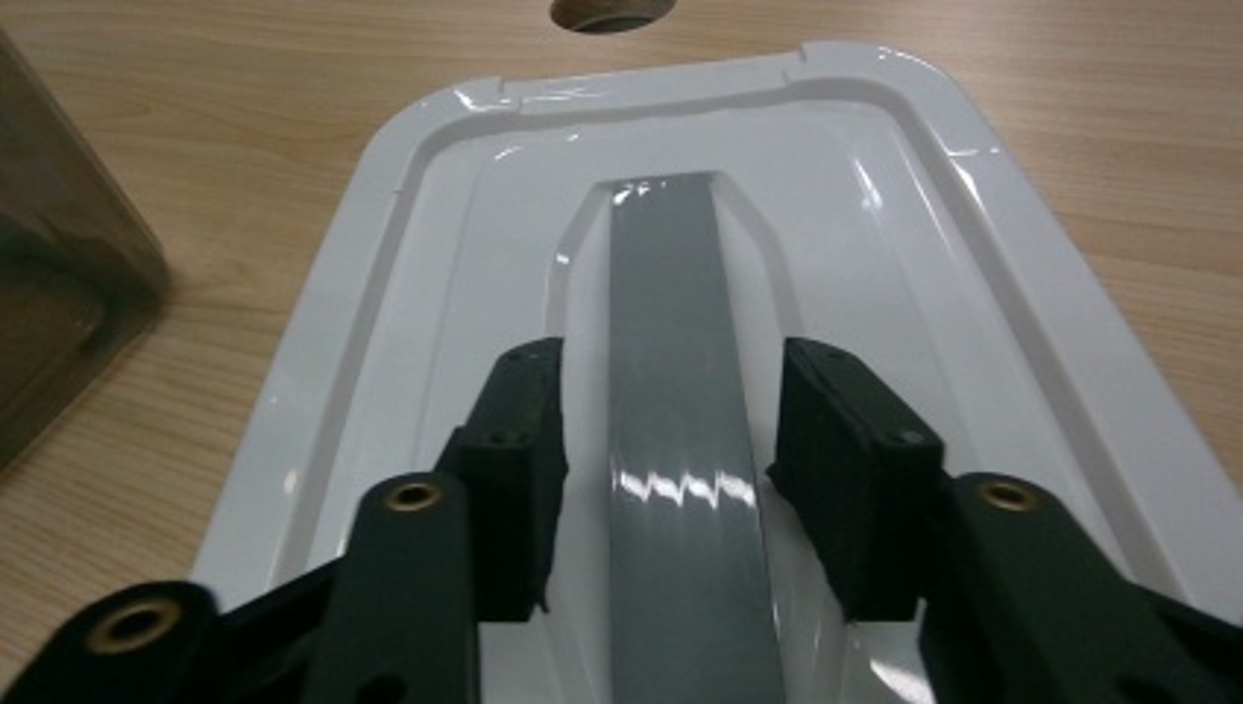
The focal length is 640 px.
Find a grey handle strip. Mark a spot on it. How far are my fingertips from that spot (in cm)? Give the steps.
Where the fingertips would meet: pixel (670, 388), depth ≈ 11.2 cm
Grey handle strip: pixel (696, 652), depth ≈ 8.5 cm
Ahead = object depth - fingertip depth = 8.5 - 11.2 = -2.7 cm
Right of the fingertips ≈ 0.1 cm
Down from the fingertips ≈ 3.4 cm
Straight-line distance = √(ahead² + right² + down²) = √((-2.7)² + 0.1² + 3.4²) = 4.3 cm
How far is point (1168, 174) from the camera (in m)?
0.158
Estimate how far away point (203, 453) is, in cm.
13.8
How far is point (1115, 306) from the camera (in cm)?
13.6
